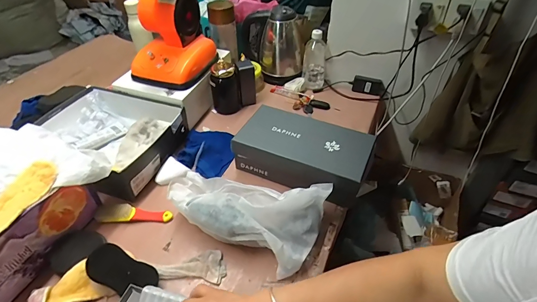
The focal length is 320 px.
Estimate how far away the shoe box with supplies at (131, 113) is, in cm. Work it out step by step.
Endpoints: (52, 108), (136, 198)
Actual size: about 31.5 cm
Size in pixels = sqrt((136 - 52)^2 + (198 - 108)^2) = 123 px
Distance from the camera = focal length * actual size / size in pixels = 320 * 31.5 / 123 = 82.0 cm
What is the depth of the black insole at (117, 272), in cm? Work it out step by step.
Endpoints: (94, 249), (157, 286)
Actual size: about 12.9 cm
Size in pixels = sqrt((157 - 94)^2 + (286 - 249)^2) = 73 px
Distance from the camera = focal length * actual size / size in pixels = 320 * 12.9 / 73 = 56.5 cm
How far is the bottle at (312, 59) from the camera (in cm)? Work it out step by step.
Endpoints: (315, 29), (312, 90)
Actual size: about 19.5 cm
Size in pixels = sqrt((315 - 312)^2 + (90 - 29)^2) = 61 px
Distance from the camera = focal length * actual size / size in pixels = 320 * 19.5 / 61 = 102.3 cm
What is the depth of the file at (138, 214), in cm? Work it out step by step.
Endpoints: (94, 214), (173, 214)
Actual size: about 16.8 cm
Size in pixels = 173 - 94 = 79 px
Distance from the camera = focal length * actual size / size in pixels = 320 * 16.8 / 79 = 68.1 cm
